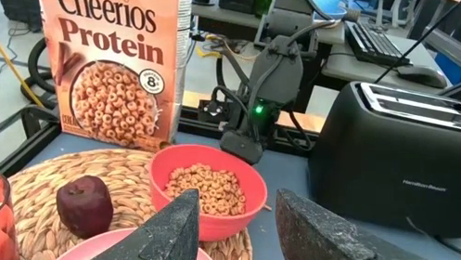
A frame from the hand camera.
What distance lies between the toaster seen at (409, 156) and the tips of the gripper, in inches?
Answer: 14.0 inches
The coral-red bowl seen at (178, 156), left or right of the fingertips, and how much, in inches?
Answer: 2.5 inches to the left
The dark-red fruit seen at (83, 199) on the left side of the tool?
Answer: yep
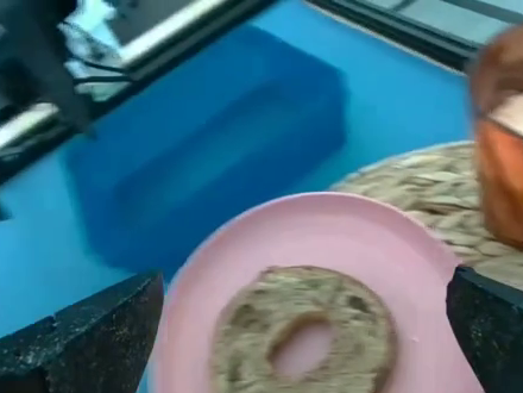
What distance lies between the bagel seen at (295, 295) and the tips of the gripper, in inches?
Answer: 5.4 inches
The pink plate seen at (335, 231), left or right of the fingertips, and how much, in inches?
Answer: 1.6 inches to the right
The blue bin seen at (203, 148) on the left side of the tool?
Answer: yep
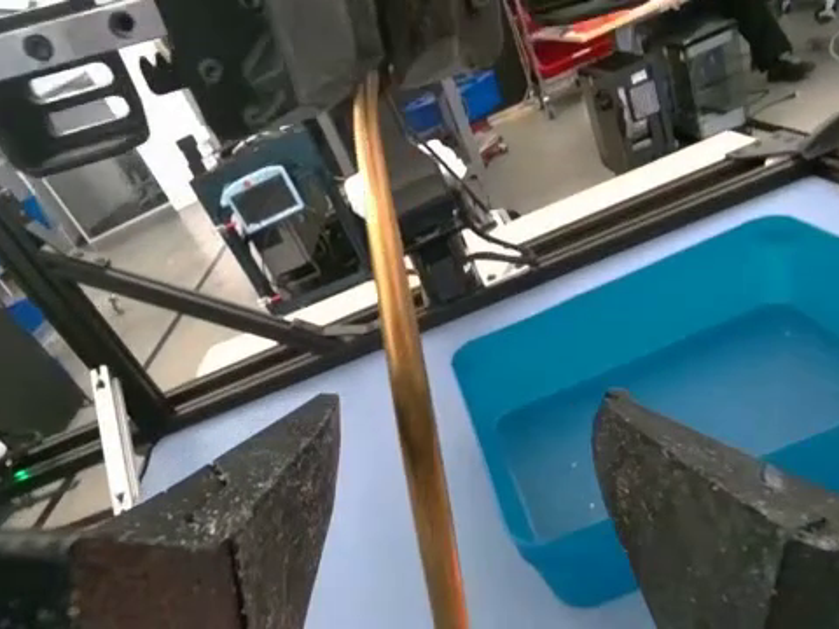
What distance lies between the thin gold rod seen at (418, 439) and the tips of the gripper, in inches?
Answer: 0.6 inches
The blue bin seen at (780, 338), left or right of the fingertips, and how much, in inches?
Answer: 9.5 inches to the right
